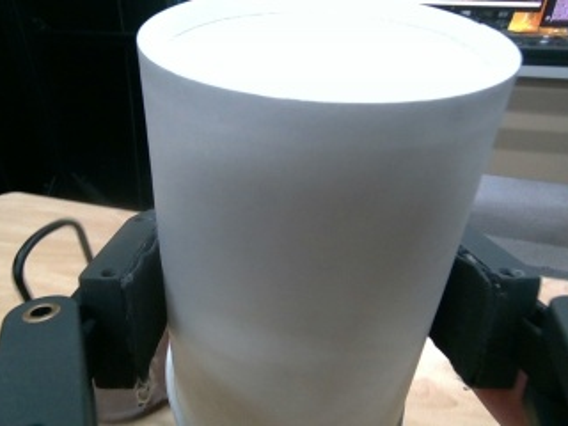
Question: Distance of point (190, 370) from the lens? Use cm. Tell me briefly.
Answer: From the viewpoint of this photo, point (190, 370) is 7.8 centimetres away.

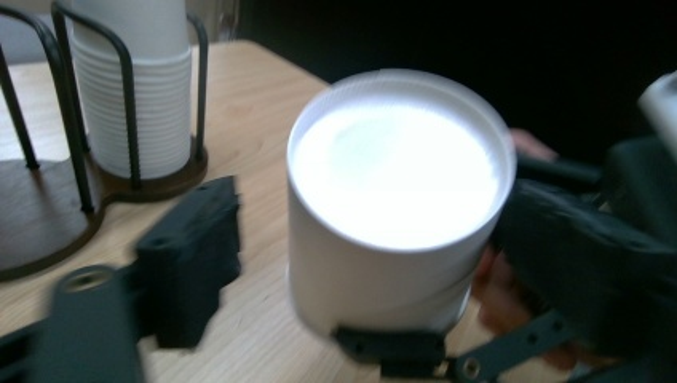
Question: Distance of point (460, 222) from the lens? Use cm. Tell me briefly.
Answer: From the viewpoint of this photo, point (460, 222) is 9.6 centimetres away.

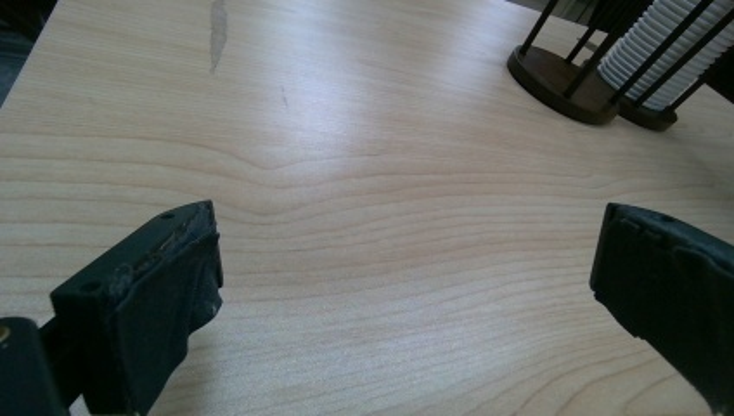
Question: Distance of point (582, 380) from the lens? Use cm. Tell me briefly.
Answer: From the viewpoint of this photo, point (582, 380) is 14.1 centimetres away.

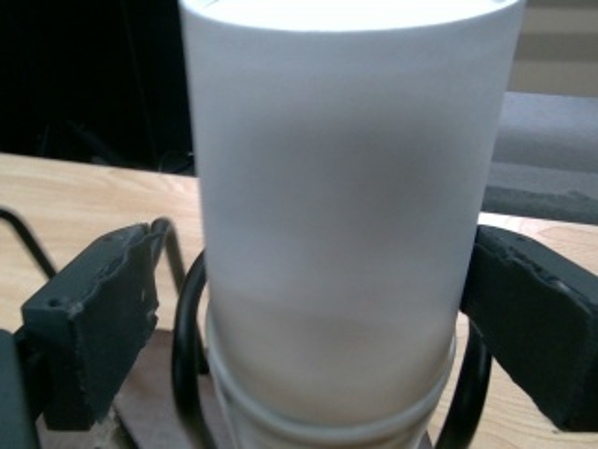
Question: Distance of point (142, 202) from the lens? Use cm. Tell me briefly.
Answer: From the viewpoint of this photo, point (142, 202) is 36.6 centimetres away.

